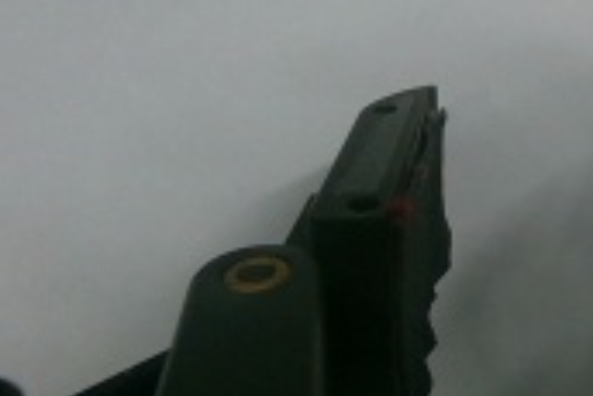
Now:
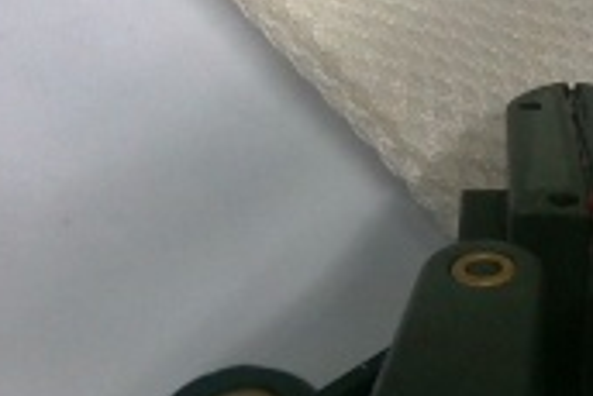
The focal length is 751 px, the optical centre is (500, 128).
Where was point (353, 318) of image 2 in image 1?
out of view
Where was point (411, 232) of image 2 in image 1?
out of view
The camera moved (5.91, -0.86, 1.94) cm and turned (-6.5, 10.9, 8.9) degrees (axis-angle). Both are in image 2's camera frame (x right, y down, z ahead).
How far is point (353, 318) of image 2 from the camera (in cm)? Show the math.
In image 1: out of view, so can't triangulate
Depth by eye ≈ 10.7 cm
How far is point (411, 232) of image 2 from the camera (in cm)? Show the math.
In image 1: out of view, so can't triangulate
Depth by eye ≈ 11.3 cm
